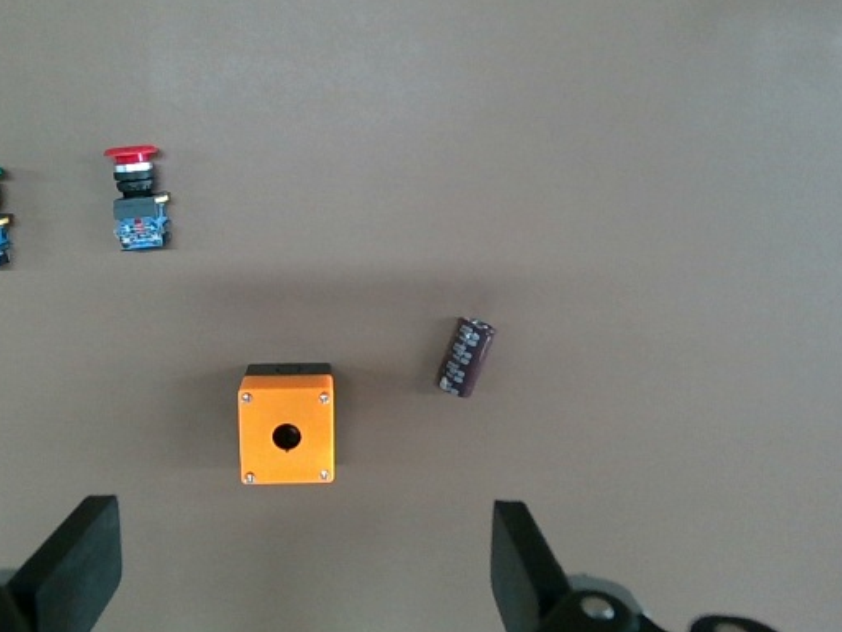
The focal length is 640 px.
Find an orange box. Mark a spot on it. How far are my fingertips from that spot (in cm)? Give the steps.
Where the fingertips would meet: at (311, 516), depth ≈ 16.4 cm
Orange box: at (286, 406), depth ≈ 48.1 cm
Forward = object depth - fingertip depth = 48.1 - 16.4 = 31.7 cm
Right of the fingertips ≈ -4.0 cm
Down from the fingertips ≈ 3.2 cm
Total distance = sqrt(forward^2 + right^2 + down^2) = sqrt(31.7^2 + (-4.0)^2 + 3.2^2) = 32.1 cm
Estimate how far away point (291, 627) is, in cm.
59.4
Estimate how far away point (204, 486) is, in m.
0.559
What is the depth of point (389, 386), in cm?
54.9
